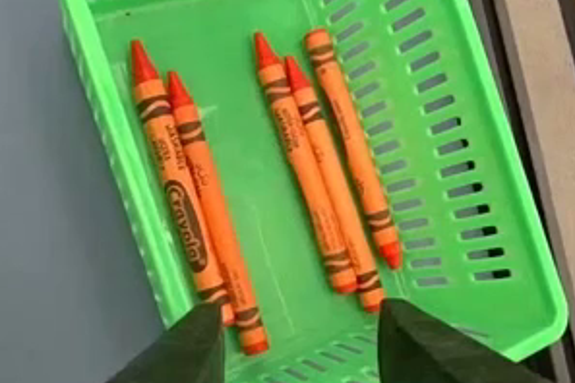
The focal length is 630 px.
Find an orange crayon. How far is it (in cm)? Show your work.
Position in the image: (320, 47)
Opposite edges: (315, 32), (396, 268)
Apparent size = √((396 − 315)² + (268 − 32)²) = 250 px
True size ≈ 8.6 cm
Distance = focal length × true size ÷ apparent size = 630 × 8.6 ÷ 250 = 21.7 cm
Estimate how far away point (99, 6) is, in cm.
19.2
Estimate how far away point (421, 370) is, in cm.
8.4
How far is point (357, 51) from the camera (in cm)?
21.5
